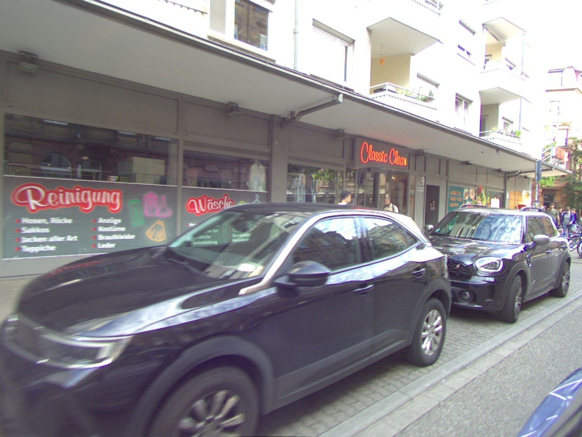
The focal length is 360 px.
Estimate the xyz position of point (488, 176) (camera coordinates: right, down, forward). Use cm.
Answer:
(943, -193, 1781)

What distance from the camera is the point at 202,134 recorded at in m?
7.50

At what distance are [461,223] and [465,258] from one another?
2.60m

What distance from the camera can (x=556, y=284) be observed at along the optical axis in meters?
6.58

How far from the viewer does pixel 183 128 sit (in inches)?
283

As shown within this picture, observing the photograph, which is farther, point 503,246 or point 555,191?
point 555,191

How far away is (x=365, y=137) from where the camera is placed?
11.1 m

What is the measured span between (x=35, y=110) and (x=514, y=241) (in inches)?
300

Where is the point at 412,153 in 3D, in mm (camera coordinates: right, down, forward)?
(4353, -2257, 13219)

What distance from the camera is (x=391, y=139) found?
1199 centimetres

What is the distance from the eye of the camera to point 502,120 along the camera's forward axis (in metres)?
17.6

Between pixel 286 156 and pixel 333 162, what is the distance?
1.84 metres

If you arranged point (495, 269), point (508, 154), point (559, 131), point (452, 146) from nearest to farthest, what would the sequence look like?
point (495, 269), point (452, 146), point (508, 154), point (559, 131)

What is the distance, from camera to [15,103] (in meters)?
5.31

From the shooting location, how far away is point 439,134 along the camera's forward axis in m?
11.4

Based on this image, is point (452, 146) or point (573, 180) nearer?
point (452, 146)

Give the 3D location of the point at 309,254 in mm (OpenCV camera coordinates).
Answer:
(222, 430, 4505)

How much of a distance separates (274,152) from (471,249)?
16.3 ft

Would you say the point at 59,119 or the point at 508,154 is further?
the point at 508,154

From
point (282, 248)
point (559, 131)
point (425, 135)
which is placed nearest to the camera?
point (282, 248)

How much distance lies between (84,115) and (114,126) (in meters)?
0.48

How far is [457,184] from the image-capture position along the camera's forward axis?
15655mm

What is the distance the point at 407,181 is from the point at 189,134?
29.2ft
